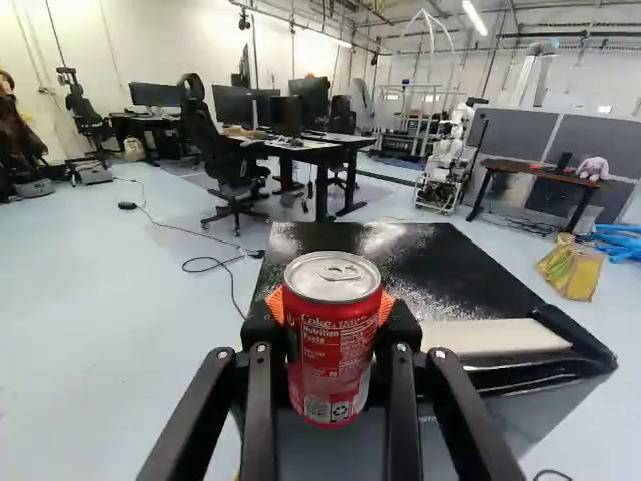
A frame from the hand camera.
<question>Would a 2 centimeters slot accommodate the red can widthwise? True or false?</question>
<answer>false</answer>
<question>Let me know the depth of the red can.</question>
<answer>12.9 centimeters</answer>
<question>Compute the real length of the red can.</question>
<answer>11.3 centimeters</answer>
